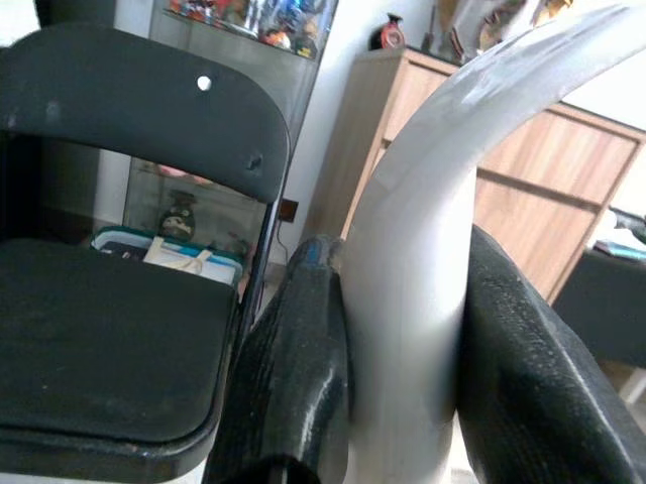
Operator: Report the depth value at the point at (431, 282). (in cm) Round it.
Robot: ~6 cm
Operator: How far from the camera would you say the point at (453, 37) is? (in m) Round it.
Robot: ~1.02 m
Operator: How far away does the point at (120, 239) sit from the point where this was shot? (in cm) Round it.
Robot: ~110 cm
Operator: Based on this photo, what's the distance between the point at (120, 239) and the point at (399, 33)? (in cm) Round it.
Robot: ~96 cm
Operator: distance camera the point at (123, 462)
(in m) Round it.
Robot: ~0.41 m
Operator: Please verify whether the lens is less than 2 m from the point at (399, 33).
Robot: Yep
